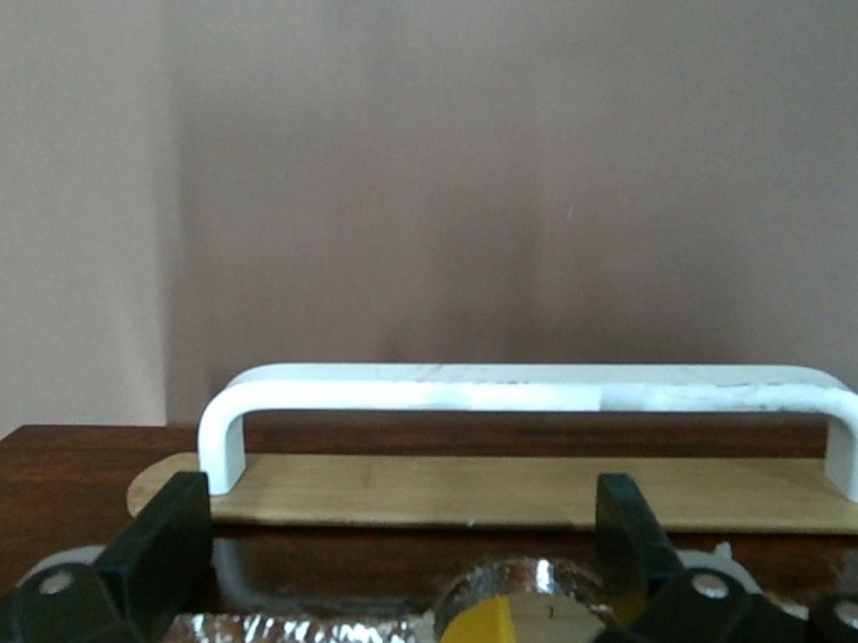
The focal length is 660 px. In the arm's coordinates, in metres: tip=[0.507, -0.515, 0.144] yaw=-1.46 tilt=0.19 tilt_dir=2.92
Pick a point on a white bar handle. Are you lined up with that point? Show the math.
White bar handle: pixel (540, 386)
Going straight down, the gripper lands at: (407, 484)
Offset right in the image ≈ 0.035 m
Offset up in the image ≈ 0.026 m
Image right, in the arm's axes = (cos(yaw), sin(yaw)) = (cos(-1.46), sin(-1.46)) = (0.111, -0.994)
Image up, in the arm's axes = (-sin(yaw), cos(yaw)) = (0.994, 0.111)
Move = offset right × image right + offset up × image up = 0.035 × (0.111, -0.994) + 0.026 × (0.994, 0.111) = (0.030, -0.032) m
New position = tip + move = (0.507, -0.515) + (0.030, -0.032) = (0.537, -0.547) m
Length of the move = √(0.030² + (-0.032)²) = 0.044 m
Lined up (within 0.02 m)? 0.044 ≥ 0.02, so no
